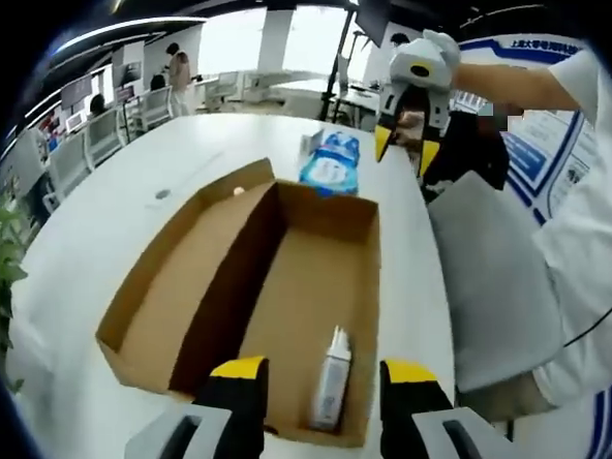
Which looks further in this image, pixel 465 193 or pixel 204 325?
pixel 465 193

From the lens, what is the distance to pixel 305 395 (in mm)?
183

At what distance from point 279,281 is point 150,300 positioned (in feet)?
0.599

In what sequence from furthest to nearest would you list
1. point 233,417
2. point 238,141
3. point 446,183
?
point 446,183, point 238,141, point 233,417

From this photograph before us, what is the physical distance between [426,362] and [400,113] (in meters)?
0.341

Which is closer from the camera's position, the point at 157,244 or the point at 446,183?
the point at 157,244

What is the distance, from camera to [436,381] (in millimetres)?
63

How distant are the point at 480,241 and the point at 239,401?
0.416 meters

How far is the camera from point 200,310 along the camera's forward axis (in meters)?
0.165

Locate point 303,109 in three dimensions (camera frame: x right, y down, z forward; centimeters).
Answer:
(-5.2, -130.5, 209.8)

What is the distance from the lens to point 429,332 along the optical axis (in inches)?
9.82

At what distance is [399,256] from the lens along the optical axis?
351 millimetres

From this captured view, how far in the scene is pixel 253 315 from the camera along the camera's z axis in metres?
0.250

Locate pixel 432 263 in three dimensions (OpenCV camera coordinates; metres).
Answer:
(0.232, 0.057, 0.349)

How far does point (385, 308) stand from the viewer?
0.905 ft

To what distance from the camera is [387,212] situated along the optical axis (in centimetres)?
44.2

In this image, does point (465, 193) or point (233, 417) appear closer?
point (233, 417)

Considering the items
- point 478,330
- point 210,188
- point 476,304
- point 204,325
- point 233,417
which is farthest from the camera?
point 210,188

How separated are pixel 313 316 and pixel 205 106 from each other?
4.963 metres

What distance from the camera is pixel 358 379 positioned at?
15.9cm

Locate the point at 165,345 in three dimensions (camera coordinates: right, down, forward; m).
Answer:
(-0.127, 0.095, 0.142)

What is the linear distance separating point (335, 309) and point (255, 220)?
0.153 m

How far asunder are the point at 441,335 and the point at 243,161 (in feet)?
1.883
